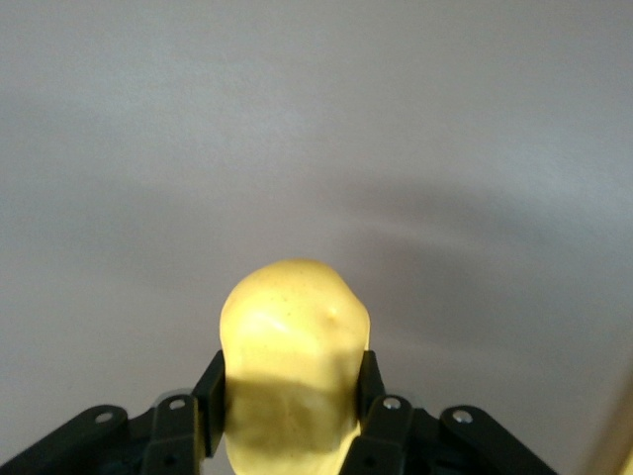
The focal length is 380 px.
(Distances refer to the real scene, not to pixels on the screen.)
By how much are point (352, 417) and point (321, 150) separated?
0.790 ft

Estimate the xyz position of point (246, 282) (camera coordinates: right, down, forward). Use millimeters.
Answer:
(-28, 15, 146)

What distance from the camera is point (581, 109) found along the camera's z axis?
309 millimetres

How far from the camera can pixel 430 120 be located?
0.320 m

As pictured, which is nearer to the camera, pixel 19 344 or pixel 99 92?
pixel 99 92

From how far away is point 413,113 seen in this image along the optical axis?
32.0cm

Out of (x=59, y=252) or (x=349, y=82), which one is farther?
(x=59, y=252)

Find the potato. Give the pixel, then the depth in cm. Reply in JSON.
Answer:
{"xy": [295, 317], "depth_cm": 13.4}

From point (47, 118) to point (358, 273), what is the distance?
1.030 feet

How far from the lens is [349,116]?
32.4cm

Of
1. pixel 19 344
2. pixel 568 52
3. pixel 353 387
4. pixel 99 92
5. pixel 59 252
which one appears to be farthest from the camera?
pixel 19 344

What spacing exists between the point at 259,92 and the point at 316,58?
55mm

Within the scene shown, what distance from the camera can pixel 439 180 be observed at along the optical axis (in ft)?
1.083

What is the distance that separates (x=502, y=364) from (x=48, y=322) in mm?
454

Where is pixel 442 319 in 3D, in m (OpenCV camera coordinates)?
(0.115, 0.072, 0.358)

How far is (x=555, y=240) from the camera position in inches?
13.18

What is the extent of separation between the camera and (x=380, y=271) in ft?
1.155

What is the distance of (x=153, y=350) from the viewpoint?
387 millimetres
